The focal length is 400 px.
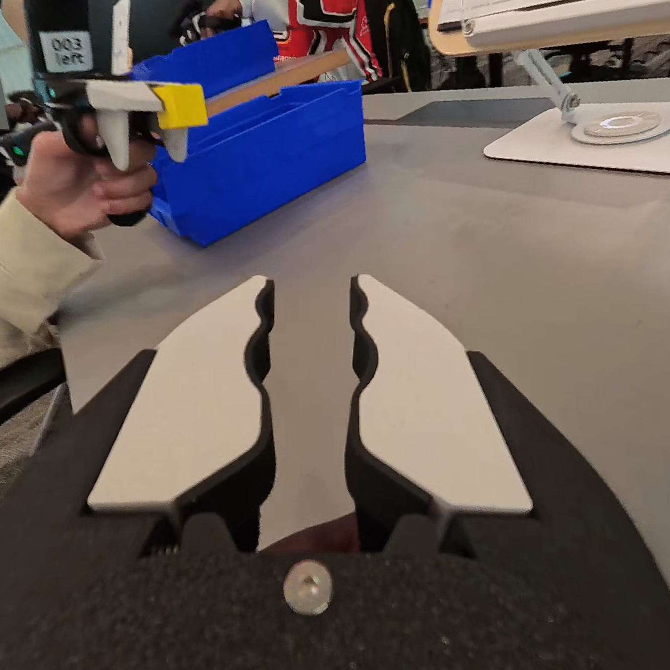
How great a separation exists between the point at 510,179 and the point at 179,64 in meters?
0.767

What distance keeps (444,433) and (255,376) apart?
44 mm

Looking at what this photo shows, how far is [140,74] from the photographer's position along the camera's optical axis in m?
0.818

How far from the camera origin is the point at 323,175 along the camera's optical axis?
521 mm

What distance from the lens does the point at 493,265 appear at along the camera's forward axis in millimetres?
308

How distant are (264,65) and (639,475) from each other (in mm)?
1048

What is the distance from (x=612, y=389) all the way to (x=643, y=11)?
263mm

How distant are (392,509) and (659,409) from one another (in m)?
0.185

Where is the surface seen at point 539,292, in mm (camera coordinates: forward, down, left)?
(274, -30, -135)

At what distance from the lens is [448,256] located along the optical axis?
1.088 ft

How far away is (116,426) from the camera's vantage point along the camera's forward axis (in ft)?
0.241

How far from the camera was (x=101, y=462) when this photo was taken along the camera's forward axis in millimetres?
67

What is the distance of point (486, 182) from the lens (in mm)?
416

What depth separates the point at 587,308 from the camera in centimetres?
25.3

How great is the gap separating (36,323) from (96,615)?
433 mm

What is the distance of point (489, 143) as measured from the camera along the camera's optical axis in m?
0.495

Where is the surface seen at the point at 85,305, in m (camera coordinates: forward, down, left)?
(0.430, -0.034, 0.278)

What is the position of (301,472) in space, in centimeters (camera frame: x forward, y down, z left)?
(21.5, 7.1, 1.8)
